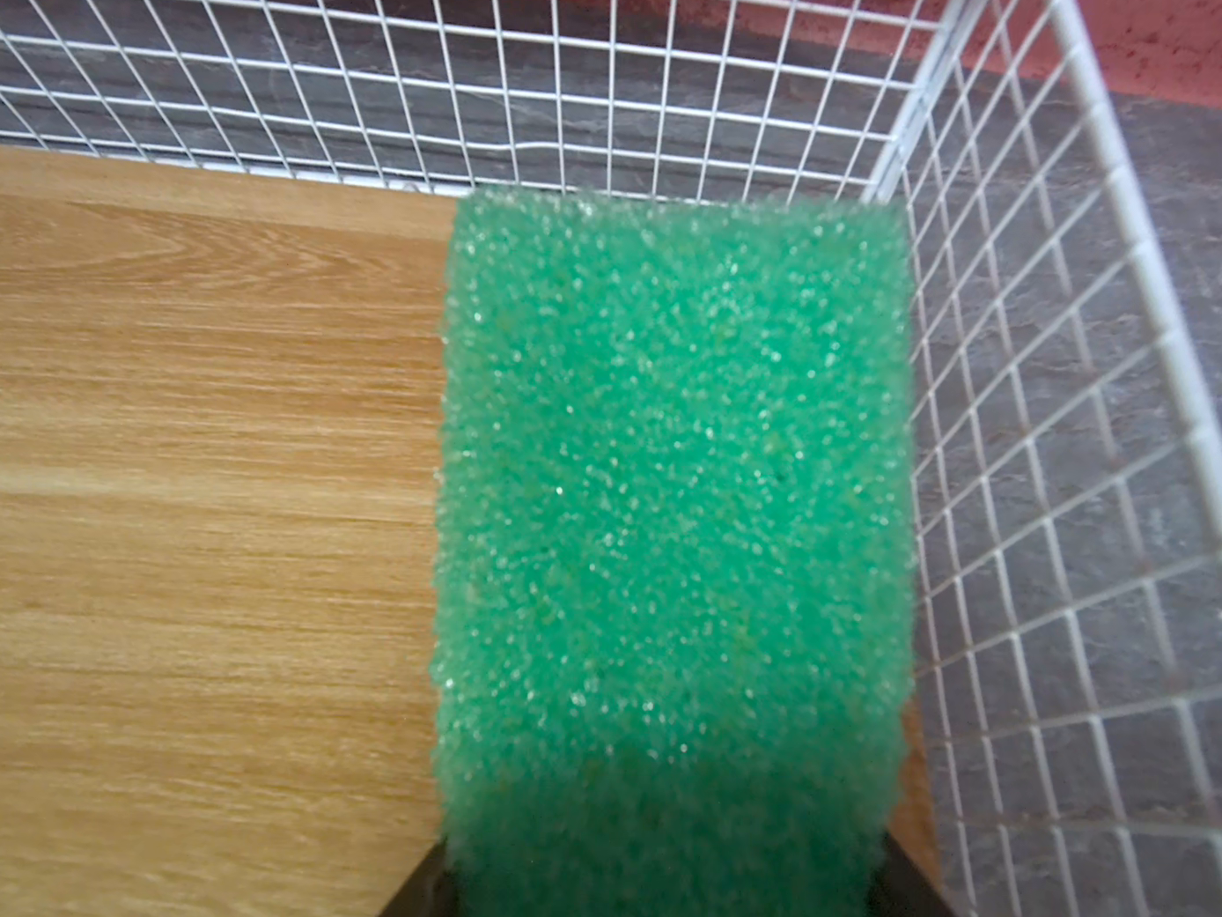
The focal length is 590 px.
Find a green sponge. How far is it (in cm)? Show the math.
Pixel: (674, 663)
Opposite edges: (436, 617), (909, 622)
Size in pixels = √((909 - 436)² + (622 - 617)²) = 473 px
Physical size ≈ 6.4 cm
Distance = focal length · physical size / size in pixels = 590 · 6.4 / 473 = 8.0 cm
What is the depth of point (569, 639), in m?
0.08
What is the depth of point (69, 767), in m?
0.10
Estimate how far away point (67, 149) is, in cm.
16.4
